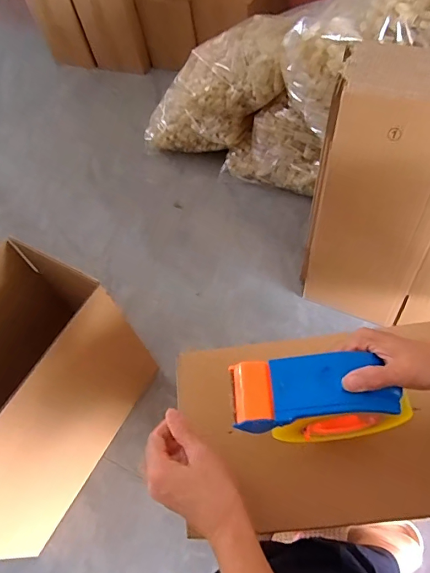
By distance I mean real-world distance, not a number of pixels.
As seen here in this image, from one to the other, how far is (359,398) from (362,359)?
0.037 meters

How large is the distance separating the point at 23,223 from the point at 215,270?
558 mm

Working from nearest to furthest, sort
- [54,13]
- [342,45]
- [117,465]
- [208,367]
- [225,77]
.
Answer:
[208,367], [342,45], [117,465], [225,77], [54,13]

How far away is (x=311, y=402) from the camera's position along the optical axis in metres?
0.361

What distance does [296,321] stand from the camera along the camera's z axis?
0.935m

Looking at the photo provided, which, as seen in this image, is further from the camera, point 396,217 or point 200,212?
point 200,212

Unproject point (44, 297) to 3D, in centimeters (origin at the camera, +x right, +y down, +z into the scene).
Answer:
(-33.2, 2.2, 81.3)

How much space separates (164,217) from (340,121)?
0.608m

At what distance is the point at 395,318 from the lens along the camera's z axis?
2.718 feet

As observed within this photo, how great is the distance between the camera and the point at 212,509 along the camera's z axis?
0.356 meters

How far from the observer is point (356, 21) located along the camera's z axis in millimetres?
744

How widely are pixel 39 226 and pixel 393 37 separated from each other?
944mm

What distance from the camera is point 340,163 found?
2.326 ft

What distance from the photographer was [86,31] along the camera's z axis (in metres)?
1.461

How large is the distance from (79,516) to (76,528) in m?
0.020

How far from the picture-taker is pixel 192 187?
1169 millimetres

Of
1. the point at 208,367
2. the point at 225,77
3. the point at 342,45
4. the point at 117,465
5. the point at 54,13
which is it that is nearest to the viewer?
the point at 208,367

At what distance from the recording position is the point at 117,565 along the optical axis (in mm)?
728

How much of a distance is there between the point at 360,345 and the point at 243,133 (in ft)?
2.734

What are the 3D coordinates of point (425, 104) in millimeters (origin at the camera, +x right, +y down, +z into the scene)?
(303, -261, 599)

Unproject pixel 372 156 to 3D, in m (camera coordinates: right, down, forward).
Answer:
(0.256, -0.212, 0.677)

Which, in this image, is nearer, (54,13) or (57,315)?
(57,315)
